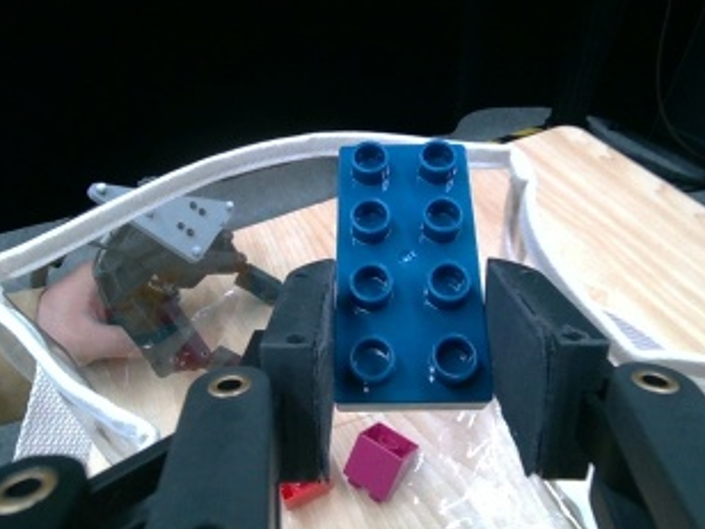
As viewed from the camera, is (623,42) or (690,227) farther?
(623,42)

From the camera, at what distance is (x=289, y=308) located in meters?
0.08

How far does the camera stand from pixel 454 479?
1.020 ft

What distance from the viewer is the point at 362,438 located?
0.983 ft

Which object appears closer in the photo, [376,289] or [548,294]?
[548,294]

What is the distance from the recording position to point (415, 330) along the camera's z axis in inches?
4.39

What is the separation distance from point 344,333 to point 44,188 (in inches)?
54.36

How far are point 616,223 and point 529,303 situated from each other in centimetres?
44.8

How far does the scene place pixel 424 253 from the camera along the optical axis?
0.13 meters

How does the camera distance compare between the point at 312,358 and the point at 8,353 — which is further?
the point at 8,353

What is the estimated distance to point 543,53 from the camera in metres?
1.47

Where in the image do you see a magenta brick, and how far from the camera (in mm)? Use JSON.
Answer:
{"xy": [376, 456], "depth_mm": 295}

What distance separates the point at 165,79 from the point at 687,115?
1.42 meters

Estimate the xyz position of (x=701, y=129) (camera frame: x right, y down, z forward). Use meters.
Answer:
(1.008, -0.390, 1.394)

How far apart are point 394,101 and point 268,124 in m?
0.36

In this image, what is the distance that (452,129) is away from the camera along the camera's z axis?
4.997 feet

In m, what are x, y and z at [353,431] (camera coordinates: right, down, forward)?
(0.001, 0.114, 0.339)

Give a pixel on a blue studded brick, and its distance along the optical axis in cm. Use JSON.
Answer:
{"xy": [410, 269], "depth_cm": 12.5}

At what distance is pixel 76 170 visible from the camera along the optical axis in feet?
4.06
